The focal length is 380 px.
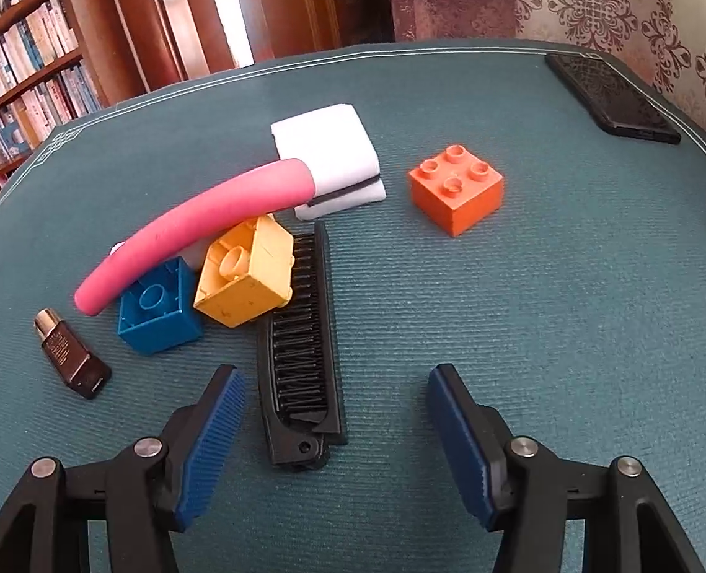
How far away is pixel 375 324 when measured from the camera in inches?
5.90

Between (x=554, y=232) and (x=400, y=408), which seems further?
(x=554, y=232)

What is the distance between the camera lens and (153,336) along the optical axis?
14.2 centimetres

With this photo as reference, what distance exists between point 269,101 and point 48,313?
0.805 feet

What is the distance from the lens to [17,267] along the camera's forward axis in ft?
0.708

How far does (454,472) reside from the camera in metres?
0.087

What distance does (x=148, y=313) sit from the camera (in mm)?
145

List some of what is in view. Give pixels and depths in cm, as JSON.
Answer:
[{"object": "small brown bottle", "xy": [70, 356], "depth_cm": 13.4}, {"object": "green table", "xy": [588, 324], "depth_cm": 13.4}, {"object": "pink foam tube", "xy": [198, 223], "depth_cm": 13.2}, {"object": "black folding brush", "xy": [299, 350], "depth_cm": 13.2}, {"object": "blue brick", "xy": [158, 309], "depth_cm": 14.3}, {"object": "white sponge", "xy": [327, 157], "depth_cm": 17.2}]

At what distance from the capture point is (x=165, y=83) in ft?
3.481

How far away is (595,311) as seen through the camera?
137mm

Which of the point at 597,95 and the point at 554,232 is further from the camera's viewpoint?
the point at 597,95

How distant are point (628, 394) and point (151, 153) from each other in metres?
0.358

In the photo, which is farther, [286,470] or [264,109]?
[264,109]

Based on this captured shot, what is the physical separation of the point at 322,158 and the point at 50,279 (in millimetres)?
200

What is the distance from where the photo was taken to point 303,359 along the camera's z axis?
0.130 m

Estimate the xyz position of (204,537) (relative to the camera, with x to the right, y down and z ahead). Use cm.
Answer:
(-5.0, 8.7, 10.3)

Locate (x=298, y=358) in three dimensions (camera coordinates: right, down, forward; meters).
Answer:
(-0.019, 0.025, 0.131)

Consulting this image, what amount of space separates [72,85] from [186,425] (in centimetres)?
134.6
